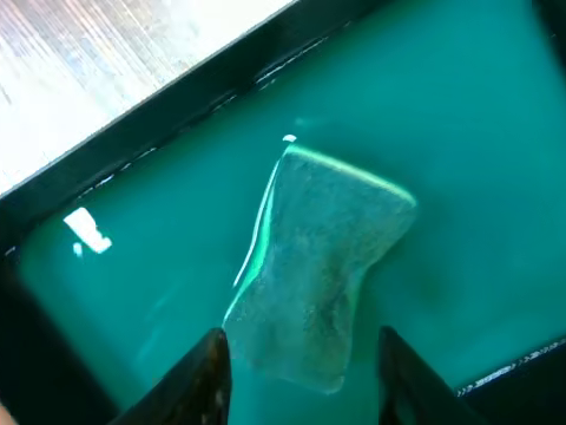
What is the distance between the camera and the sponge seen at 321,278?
152 millimetres
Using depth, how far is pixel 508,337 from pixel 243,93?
167 millimetres
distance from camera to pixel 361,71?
163 millimetres
